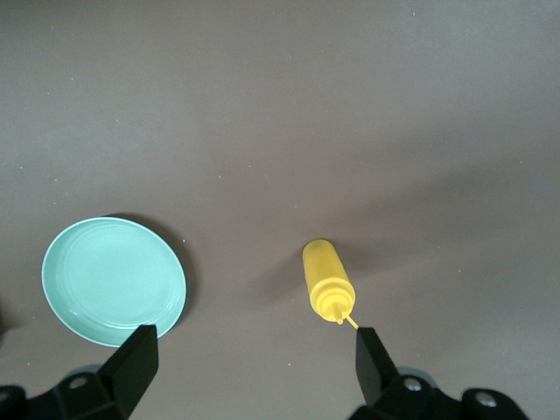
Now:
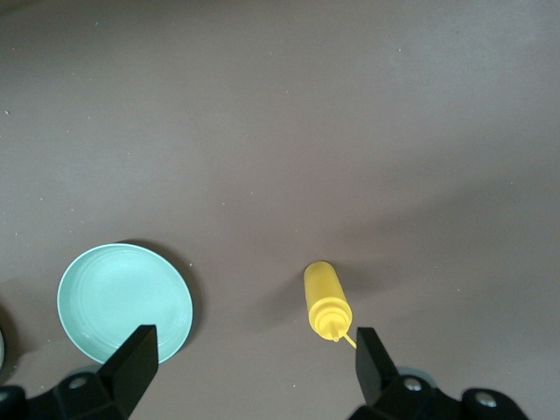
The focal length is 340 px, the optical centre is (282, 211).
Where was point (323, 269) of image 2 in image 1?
[323, 248]
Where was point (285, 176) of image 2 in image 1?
[286, 148]
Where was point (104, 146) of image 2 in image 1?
[90, 111]
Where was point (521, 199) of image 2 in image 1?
[530, 179]
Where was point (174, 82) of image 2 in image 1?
[167, 42]
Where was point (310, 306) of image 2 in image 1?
[311, 287]
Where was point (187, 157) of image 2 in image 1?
[181, 125]
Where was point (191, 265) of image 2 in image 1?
[184, 241]
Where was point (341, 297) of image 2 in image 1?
[343, 277]
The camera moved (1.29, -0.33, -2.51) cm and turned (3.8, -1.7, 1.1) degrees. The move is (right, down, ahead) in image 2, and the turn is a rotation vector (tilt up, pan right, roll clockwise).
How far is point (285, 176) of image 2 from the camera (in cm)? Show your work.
In image 1: (286, 148)
Lens distortion: small
Corrected for the turn = (286, 148) rotated by (-3.8, 1.7, -1.1) degrees = (295, 171)
Parallax in x = 295 - 285 = 10 px
Pixels from centre = 295 - 282 = 13 px
Depth = (focal length · move right - pixels from centre · move ahead) / parallax = (340 · 1.29 - 13 · (-2.51)) / 10 = (438.6 - (-32.63)) / 10 = 471.23 / 10 = 47.1 cm
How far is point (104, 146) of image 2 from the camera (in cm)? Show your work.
In image 1: (90, 111)
Lens distortion: small
Corrected for the turn = (90, 111) rotated by (-3.8, 1.7, -1.1) degrees = (105, 140)
Parallax in y = 140 - 146 = -6 px, too small to triangulate
Estimated depth ≈ 47.6 cm
